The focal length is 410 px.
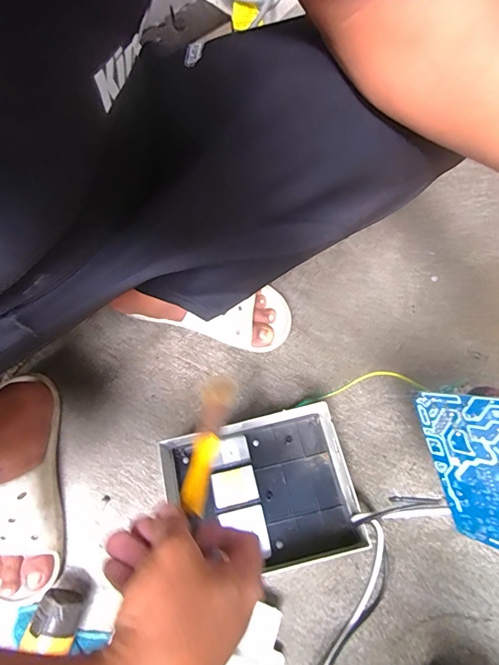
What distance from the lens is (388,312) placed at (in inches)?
23.88

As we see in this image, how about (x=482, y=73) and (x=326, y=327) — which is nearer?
(x=482, y=73)

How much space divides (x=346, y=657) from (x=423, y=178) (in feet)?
1.656

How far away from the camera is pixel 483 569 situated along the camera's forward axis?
18.73 inches

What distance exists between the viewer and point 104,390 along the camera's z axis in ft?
1.913

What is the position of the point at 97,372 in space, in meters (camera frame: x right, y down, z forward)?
(-0.222, 0.058, 0.595)

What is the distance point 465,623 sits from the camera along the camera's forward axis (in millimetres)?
459

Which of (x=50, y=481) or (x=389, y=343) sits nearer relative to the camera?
(x=50, y=481)

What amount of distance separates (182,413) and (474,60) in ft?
1.582

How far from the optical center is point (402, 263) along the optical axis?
63.7 centimetres

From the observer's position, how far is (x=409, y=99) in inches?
10.73

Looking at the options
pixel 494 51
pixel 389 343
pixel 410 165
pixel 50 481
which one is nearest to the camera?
pixel 494 51

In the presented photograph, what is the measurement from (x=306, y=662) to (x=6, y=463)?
0.400 metres

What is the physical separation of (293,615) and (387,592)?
0.113 m

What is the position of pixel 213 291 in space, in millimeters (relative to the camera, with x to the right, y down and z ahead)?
(-48, -54, 537)

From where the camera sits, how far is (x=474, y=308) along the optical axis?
601mm

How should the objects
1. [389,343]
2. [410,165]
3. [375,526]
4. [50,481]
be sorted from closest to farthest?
[410,165] < [375,526] < [50,481] < [389,343]

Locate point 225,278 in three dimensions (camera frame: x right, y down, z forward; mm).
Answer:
(-32, -71, 534)

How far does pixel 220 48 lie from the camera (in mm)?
353

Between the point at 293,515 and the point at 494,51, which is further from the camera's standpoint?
the point at 293,515

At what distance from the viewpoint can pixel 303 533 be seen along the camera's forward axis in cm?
46.4

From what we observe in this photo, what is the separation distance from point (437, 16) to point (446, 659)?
59.2 cm

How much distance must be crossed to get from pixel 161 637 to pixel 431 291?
22.28 inches
